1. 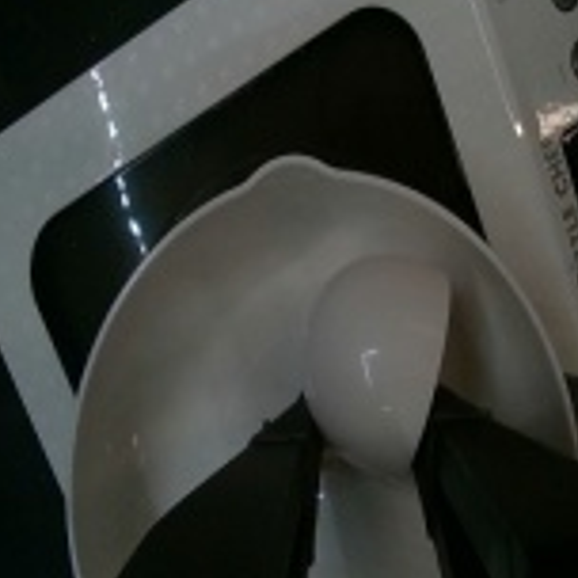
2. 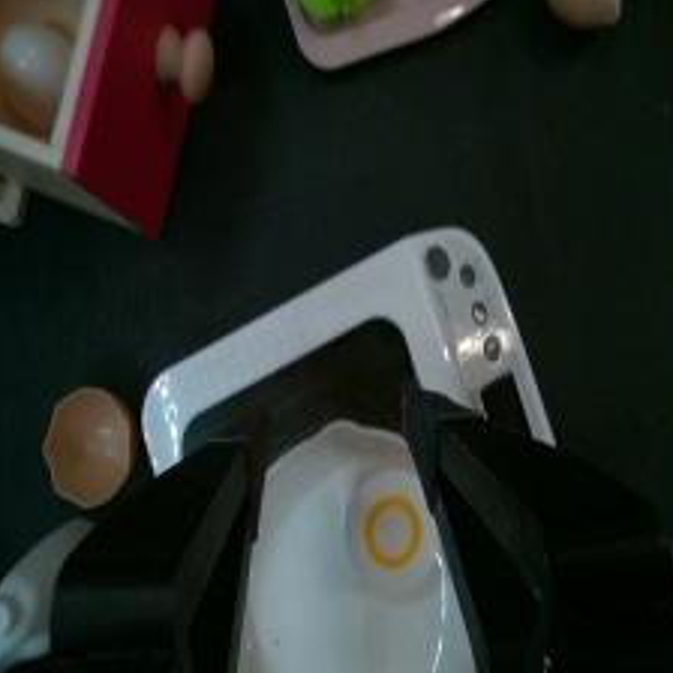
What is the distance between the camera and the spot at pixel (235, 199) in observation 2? It's about 0.252 m away.
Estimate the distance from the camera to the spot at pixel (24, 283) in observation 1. It's roughly 0.163 m from the lens.
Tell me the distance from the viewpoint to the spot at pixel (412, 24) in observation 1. Approximately 0.145 m.
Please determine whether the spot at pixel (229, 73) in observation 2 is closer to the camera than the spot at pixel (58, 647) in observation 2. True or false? false
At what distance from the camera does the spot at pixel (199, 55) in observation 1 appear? That's 0.151 m.
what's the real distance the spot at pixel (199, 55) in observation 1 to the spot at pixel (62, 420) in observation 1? Somewhere around 0.082 m.
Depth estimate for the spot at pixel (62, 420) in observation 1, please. The spot at pixel (62, 420) in observation 1 sits about 0.167 m away.
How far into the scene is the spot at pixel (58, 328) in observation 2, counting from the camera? 0.250 m, roughly.
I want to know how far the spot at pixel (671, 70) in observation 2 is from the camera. Roughly 0.254 m from the viewpoint.
